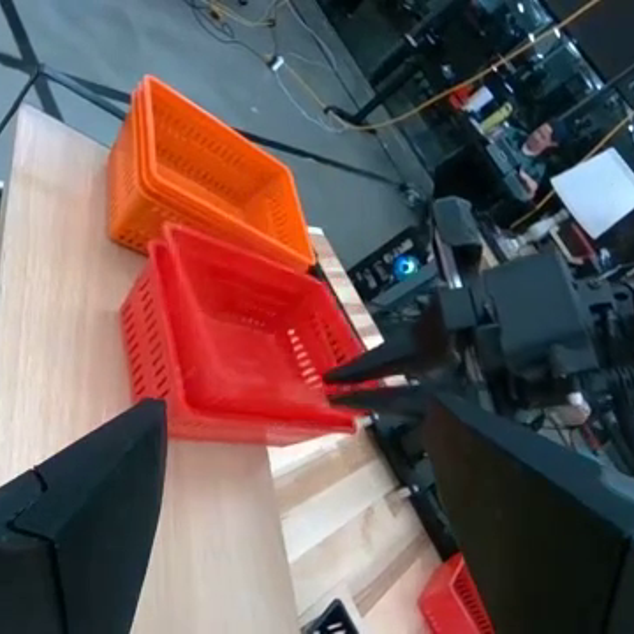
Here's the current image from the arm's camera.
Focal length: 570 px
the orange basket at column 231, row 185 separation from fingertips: 0.414 metres.
